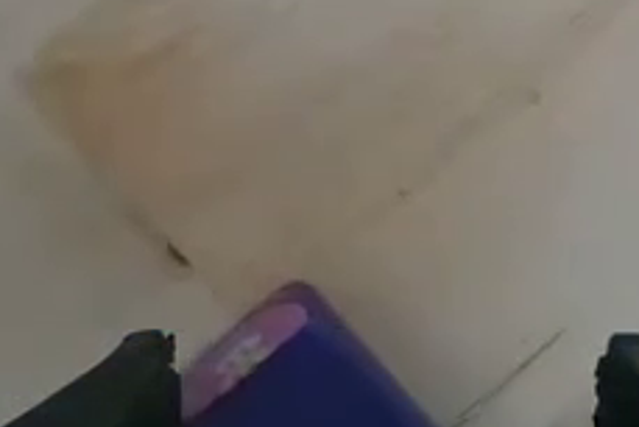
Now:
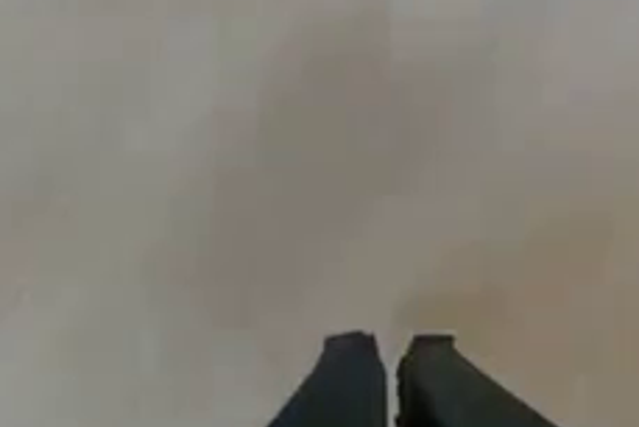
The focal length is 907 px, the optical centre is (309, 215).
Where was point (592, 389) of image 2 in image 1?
[265, 192]
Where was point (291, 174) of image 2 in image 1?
out of view
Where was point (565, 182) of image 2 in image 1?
out of view
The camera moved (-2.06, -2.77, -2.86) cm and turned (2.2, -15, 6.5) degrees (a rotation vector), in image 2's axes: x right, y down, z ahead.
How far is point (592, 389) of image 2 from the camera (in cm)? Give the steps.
Same point in image 1: (265, 192)
Lens distortion: small
Without the rotation = (265, 192) rotated by (-2.2, 15, -6.5) degrees = (505, 218)
Shift in y = 218 - 389 = -171 px
Pixels from centre = 218 - 215 = 3 px
Depth = (focal length * move down - pixels from centre * move ahead) / shift = (907 * (-2.77) - 3 * (-2.86)) / (-171) = (-2512.39 - (-8.58)) / (-171) = -2503.81 / (-171) = 14.6 cm
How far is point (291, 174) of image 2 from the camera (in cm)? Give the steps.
Same point in image 1: out of view, so can't triangulate
Depth: about 14.0 cm
